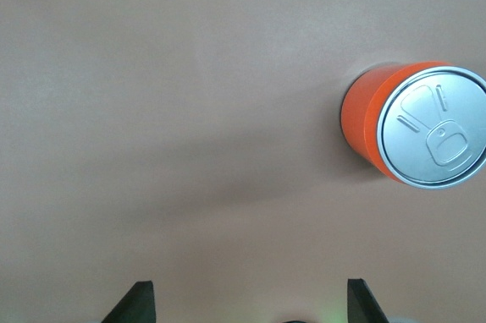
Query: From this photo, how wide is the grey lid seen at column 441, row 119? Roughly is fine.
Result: roughly 6 in
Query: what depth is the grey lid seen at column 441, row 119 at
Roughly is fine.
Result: roughly 17 in
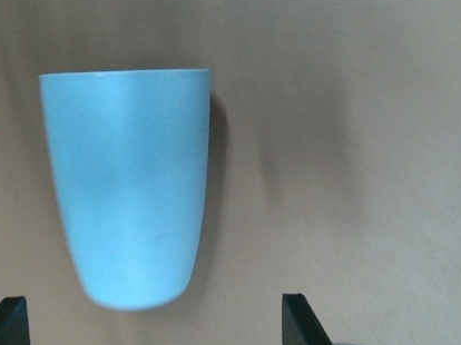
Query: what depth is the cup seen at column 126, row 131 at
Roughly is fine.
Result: roughly 6 in
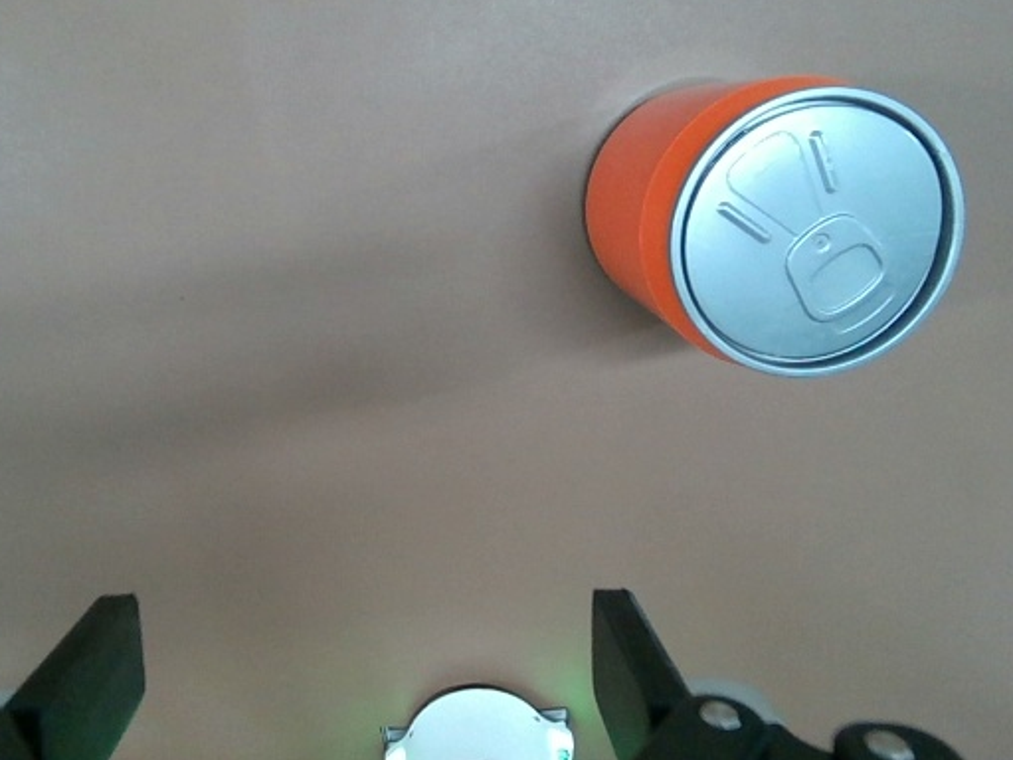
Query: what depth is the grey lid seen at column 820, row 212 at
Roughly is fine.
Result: roughly 17 in
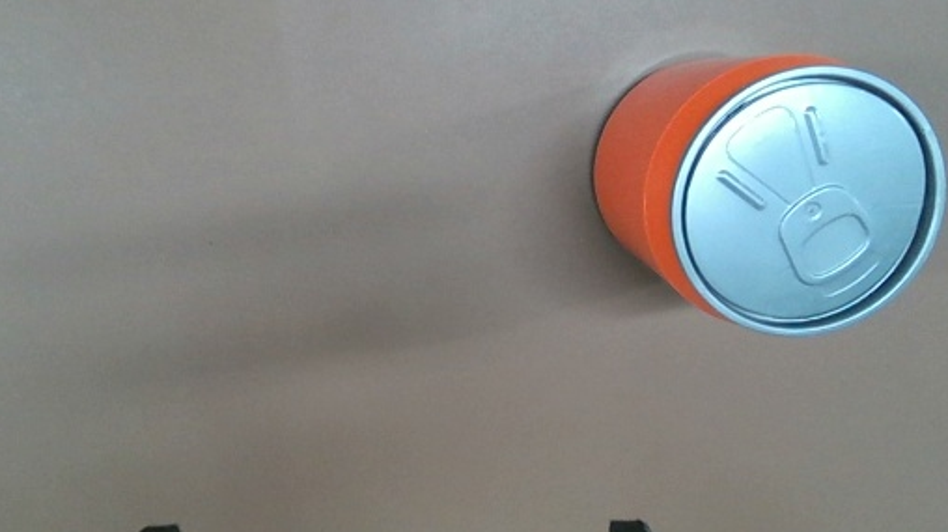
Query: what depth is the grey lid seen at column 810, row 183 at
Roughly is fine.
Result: roughly 17 in
